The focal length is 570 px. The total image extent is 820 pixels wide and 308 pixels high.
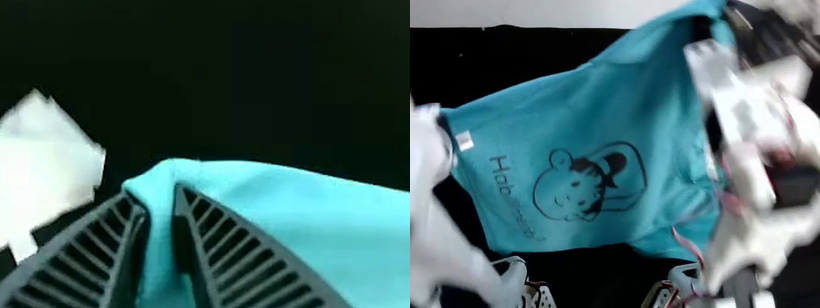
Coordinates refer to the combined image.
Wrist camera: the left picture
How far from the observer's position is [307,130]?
1.198 feet

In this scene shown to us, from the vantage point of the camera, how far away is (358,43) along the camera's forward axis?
37.3cm

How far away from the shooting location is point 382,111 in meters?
0.38

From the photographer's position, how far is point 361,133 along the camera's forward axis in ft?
1.22

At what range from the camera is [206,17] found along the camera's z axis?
13.50 inches

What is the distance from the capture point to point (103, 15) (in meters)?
0.33

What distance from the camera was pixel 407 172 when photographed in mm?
368

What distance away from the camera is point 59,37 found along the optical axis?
1.055ft

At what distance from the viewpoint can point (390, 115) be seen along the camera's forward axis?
14.78 inches
